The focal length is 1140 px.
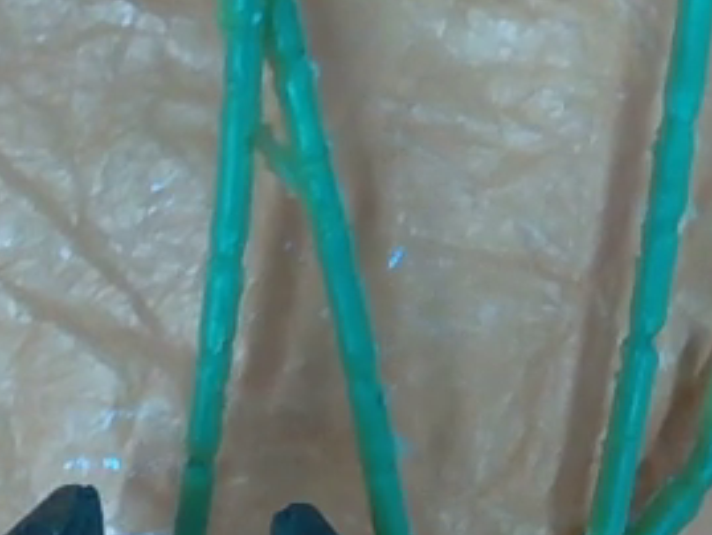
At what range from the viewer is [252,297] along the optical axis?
0.522 ft

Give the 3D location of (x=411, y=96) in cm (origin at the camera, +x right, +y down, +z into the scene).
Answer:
(0.7, -2.3, 16.0)

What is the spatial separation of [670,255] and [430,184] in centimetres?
3.4

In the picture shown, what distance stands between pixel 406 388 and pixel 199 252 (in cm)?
3.5

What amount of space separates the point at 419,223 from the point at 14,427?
0.212ft

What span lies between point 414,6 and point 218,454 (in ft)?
0.220

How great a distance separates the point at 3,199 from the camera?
0.159m

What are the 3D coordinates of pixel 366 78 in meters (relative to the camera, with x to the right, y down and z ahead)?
(0.001, -0.025, 0.159)

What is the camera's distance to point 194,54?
15.9 centimetres

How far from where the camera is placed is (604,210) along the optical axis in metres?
0.160

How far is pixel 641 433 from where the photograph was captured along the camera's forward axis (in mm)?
159

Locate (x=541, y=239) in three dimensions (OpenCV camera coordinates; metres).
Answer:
(0.025, -0.003, 0.160)

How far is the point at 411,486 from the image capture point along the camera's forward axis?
16.0cm

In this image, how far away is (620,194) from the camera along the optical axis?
16.0 cm

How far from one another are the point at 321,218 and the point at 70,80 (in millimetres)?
40

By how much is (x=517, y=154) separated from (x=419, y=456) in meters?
0.043

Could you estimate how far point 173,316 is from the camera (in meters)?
0.159

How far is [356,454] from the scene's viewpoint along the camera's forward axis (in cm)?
15.9
